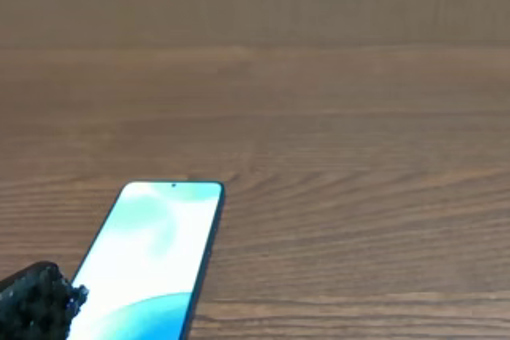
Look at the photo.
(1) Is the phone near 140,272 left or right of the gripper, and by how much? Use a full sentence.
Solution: The arm's lateral step to align the jaws with the phone near 140,272 is 0.106 m left.
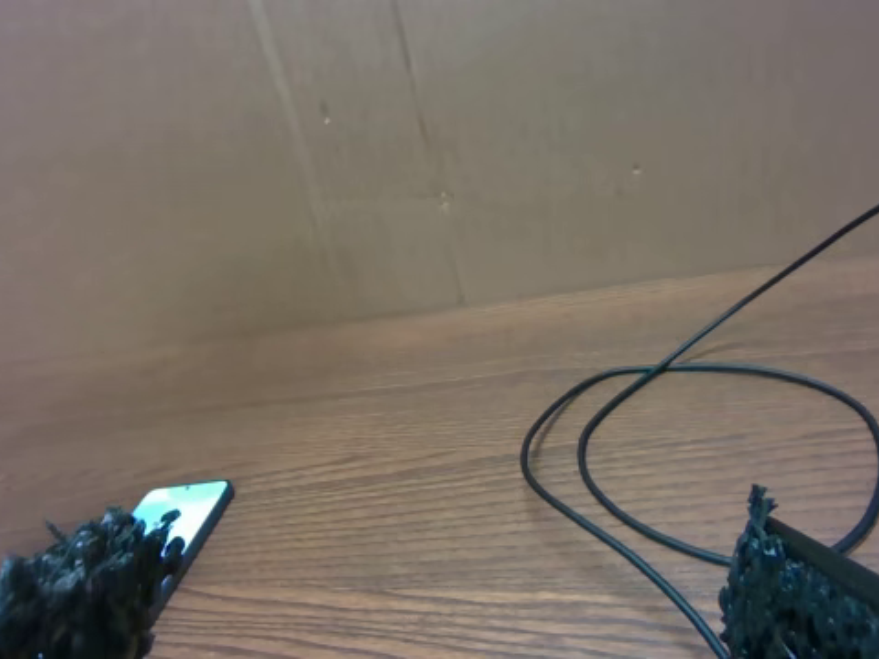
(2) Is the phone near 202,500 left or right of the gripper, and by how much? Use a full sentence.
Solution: The arm's lateral step to align the jaws with the phone near 202,500 is 0.181 m left.
